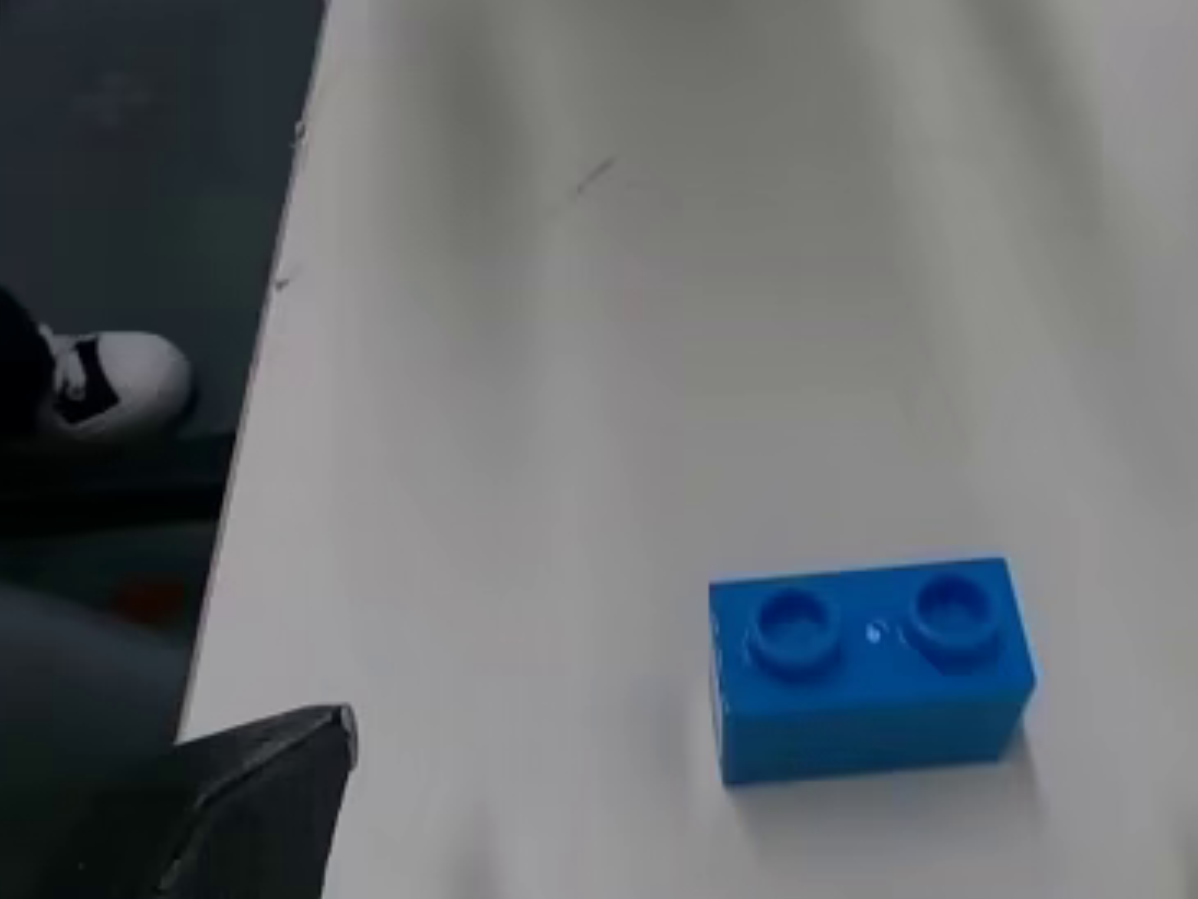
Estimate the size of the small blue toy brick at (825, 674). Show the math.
Actual size: about 3.4 cm
Edges: (712, 685), (1033, 656)
Size in the image = sqrt((1033 - 712)^2 + (685 - 656)^2) = 322 px
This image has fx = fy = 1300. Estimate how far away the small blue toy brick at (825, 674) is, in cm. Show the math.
Depth = focal length * actual size / size in the image = 1300 * 3.4 / 322 = 13.7 cm
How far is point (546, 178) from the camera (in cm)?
20.7
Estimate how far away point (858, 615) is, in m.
0.138
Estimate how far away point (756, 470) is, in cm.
17.9
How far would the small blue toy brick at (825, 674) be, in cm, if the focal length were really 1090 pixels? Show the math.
Depth = focal length * actual size / size in the image = 1090 * 3.4 / 322 = 11.5 cm
